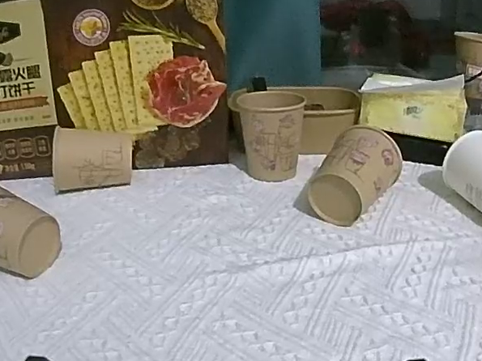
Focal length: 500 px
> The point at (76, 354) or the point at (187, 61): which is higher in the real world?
the point at (187, 61)
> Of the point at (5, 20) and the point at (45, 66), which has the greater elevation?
the point at (5, 20)
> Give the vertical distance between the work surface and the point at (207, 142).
2.5 cm
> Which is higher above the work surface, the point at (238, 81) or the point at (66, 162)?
the point at (238, 81)
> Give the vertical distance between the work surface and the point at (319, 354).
0.0 cm
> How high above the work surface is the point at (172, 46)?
13.8 cm
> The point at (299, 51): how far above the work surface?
10.8 cm
